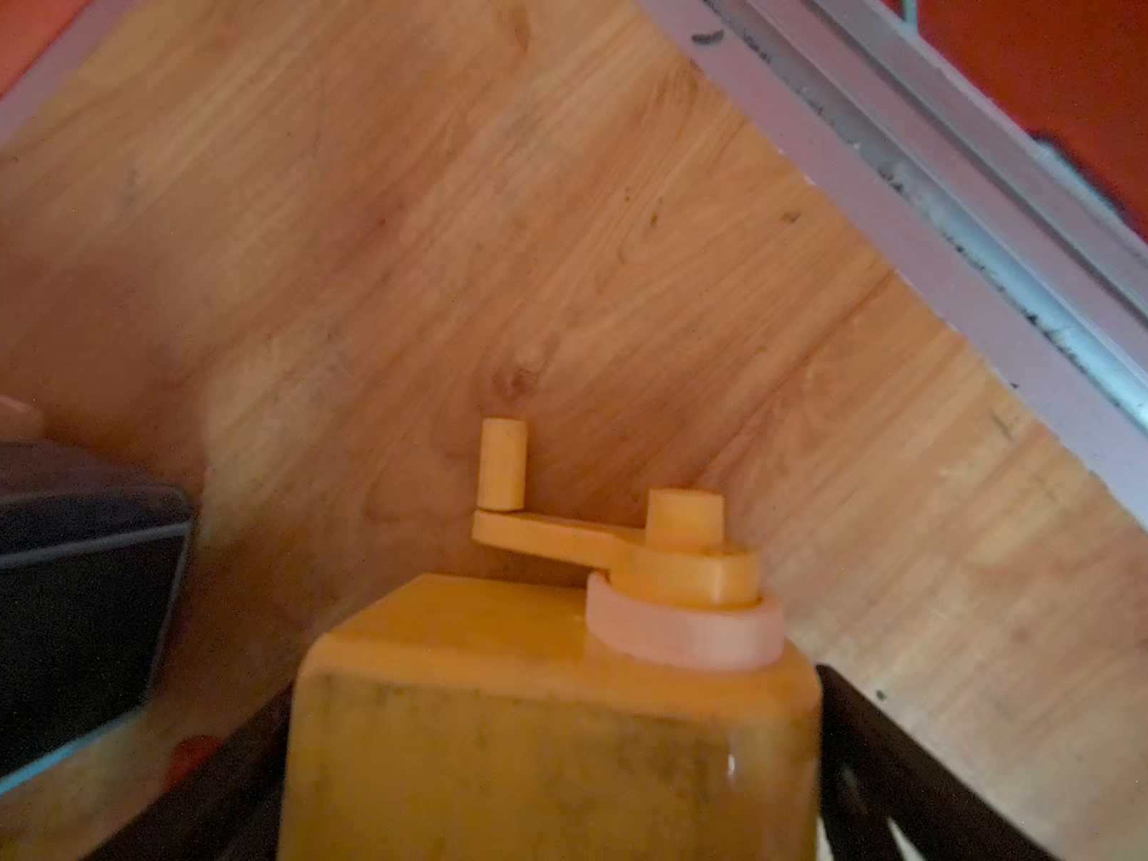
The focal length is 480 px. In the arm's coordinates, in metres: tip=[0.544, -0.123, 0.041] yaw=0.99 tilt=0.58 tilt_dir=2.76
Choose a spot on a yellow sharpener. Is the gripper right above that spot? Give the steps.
Yellow sharpener: at (549, 745)
Spot straight below the gripper: (573, 697)
Gap right in the picture ≈ 0.001 m
Gap up in the picture ≈ 0.006 m, ignoring height (the point only appears below the landing spot because of the viewpoint)
Picture right, in the arm's axes = (cos(yaw), sin(yaw)) = (cos(0.99), sin(0.99)) = (0.549, 0.836)
Picture up, in the arm's axes = (-sin(yaw), cos(yaw)) = (-0.836, 0.549)
Move = gap right × picture right + gap up × picture up = 0.001 × (0.549, 0.836) + 0.006 × (-0.836, 0.549) = (-0.004, 0.004) m
Goal = tip + move = (0.544, -0.123) + (-0.004, 0.004) = (0.540, -0.119) m
Distance to move = √((-0.004)² + 0.004²) = 0.006 m
Lined up (within 0.02 m)? 0.006 < 0.02, so yes
